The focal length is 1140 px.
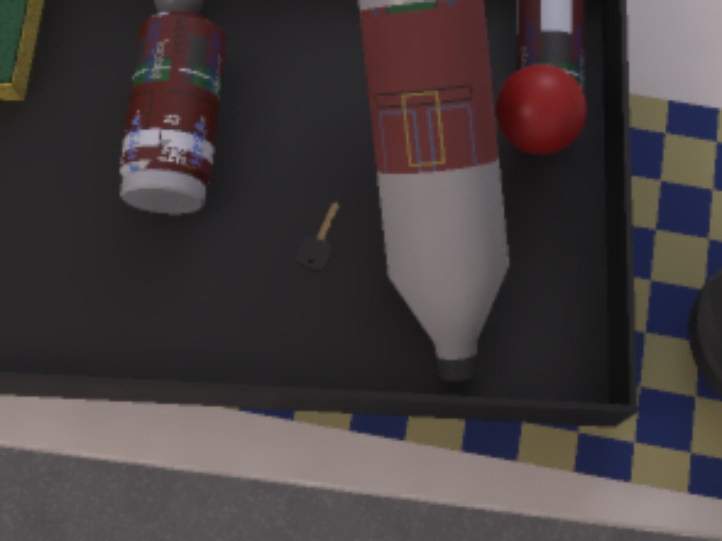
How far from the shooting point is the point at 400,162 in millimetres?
779

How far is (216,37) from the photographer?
877 mm

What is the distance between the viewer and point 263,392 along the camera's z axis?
2.571 feet

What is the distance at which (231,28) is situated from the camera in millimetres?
935

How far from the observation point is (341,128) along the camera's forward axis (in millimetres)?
911

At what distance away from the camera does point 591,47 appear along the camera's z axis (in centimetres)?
92.9

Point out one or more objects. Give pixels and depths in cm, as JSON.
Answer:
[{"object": "ball", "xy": [542, 108], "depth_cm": 80.2}, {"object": "can", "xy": [551, 11], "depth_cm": 87.9}]
